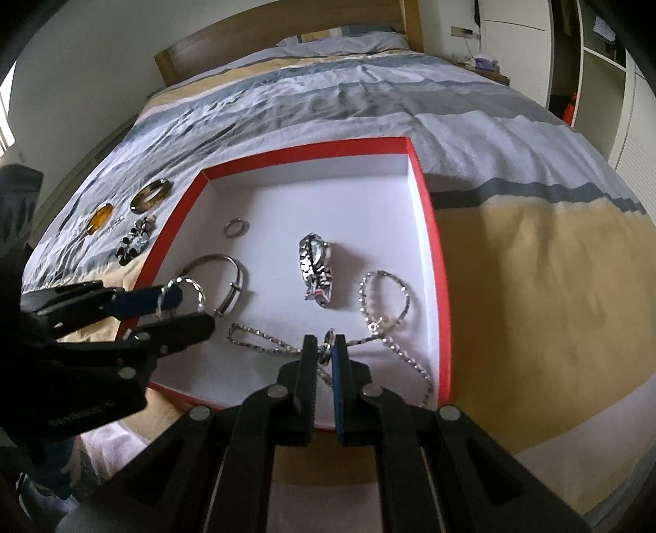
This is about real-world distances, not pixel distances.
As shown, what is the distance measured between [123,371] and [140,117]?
5.553ft

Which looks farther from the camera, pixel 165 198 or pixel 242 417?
pixel 165 198

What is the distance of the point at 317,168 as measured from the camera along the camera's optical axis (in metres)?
0.213

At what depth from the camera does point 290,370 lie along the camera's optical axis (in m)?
0.094

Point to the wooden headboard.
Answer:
(279, 30)

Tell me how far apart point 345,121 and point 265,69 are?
1.104 metres

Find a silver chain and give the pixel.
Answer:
[385, 311]

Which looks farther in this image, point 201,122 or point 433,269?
point 201,122

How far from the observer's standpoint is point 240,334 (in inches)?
6.11

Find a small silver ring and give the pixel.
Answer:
[326,347]

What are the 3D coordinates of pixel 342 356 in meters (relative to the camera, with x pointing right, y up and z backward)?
(0.008, -0.033, -0.098)

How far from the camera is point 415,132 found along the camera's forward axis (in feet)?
0.799

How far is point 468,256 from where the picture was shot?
0.476 ft

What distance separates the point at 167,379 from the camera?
144 mm

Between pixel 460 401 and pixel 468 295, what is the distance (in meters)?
0.061

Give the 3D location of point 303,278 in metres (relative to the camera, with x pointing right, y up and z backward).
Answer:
(-0.014, -0.002, -0.168)

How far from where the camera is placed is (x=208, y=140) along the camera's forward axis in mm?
379

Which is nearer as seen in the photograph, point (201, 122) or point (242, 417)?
point (242, 417)

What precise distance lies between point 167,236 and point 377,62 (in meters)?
0.962

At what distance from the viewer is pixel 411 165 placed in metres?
0.178
